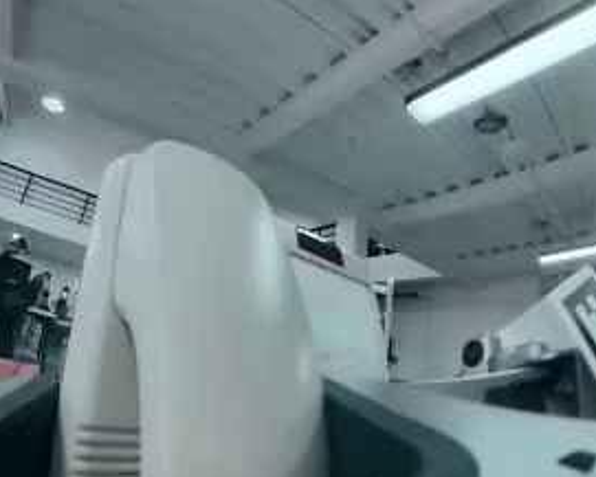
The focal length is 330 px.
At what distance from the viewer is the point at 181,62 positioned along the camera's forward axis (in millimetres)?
1891

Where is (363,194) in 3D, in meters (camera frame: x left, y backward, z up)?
(-0.684, -3.538, 0.442)

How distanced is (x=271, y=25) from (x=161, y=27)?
0.654 m

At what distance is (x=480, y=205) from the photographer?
10.285 feet

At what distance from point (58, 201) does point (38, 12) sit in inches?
232.21

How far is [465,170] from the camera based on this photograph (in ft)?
9.679

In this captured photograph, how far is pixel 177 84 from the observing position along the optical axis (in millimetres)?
2087

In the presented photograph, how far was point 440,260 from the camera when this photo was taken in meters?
4.595

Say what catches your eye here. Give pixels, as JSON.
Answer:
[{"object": "handset", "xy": [194, 438]}]

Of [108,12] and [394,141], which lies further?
[394,141]

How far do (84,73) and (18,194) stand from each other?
18.551 ft

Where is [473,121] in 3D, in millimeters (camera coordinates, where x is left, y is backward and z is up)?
(-1285, -2324, 778)

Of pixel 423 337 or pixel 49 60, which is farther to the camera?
pixel 423 337

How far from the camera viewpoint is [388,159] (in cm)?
289.0

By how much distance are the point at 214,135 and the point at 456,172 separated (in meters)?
2.129

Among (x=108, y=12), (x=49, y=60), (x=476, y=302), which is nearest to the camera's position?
(x=108, y=12)

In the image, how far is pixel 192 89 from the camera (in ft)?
7.037

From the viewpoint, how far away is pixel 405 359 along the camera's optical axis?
19.485ft
